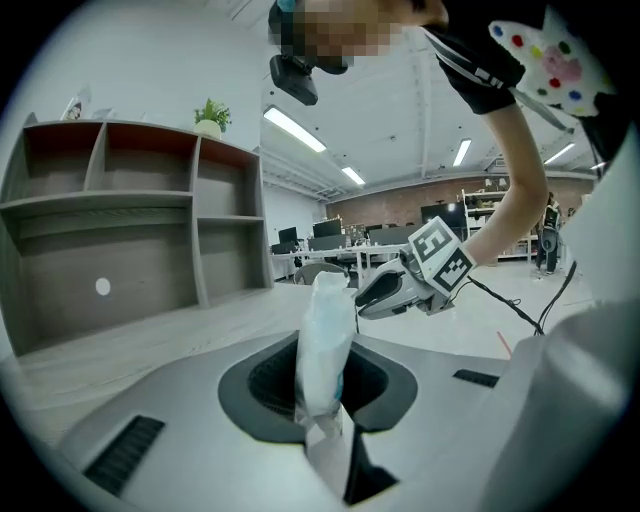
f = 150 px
### As seen in the photo, which lies farther from the camera: the spot at (386, 197) or the spot at (232, 225)? Answer in a sentence.
Between the spot at (386, 197) and the spot at (232, 225), the one lying at greater depth is the spot at (386, 197).

### Between the spot at (216, 334) and the spot at (293, 202), which is further from where the shot was taken? Answer in a sentence.
For the spot at (293, 202) versus the spot at (216, 334), the deeper object is the spot at (293, 202).

### Which has the lower depth value, the spot at (292, 151) or the spot at (423, 241)? Answer in a sentence.
Between the spot at (423, 241) and the spot at (292, 151), the nearer to the camera turns out to be the spot at (423, 241).

